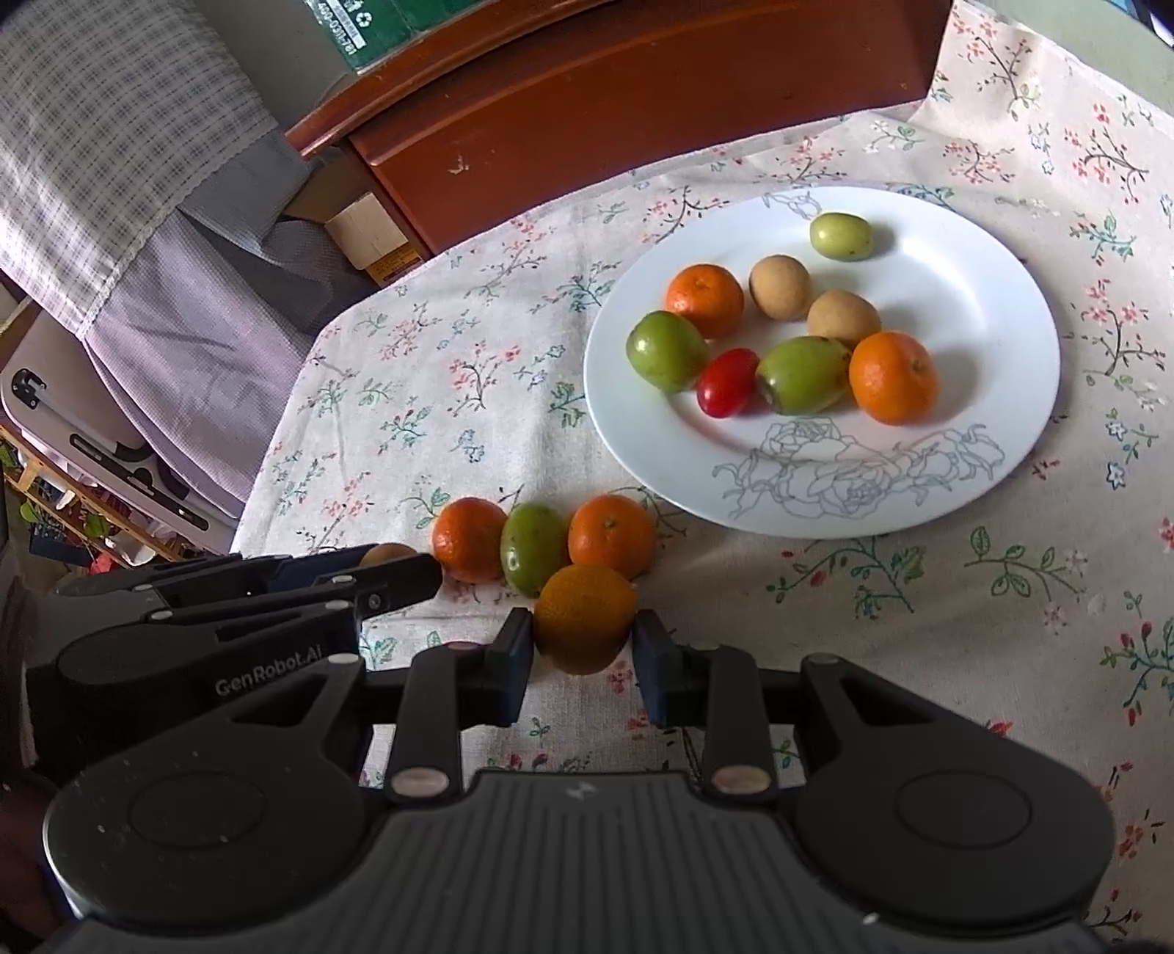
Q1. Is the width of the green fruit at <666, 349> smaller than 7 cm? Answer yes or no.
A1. yes

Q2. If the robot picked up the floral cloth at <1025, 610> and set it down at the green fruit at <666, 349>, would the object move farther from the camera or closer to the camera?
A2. farther

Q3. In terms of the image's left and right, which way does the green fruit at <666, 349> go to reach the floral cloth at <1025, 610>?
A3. right

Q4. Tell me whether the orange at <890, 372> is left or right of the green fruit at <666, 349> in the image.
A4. right

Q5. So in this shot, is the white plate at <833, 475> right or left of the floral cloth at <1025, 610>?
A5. left

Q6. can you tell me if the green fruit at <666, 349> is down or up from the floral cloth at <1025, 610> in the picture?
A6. up

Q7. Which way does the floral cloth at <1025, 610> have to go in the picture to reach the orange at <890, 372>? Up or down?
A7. up

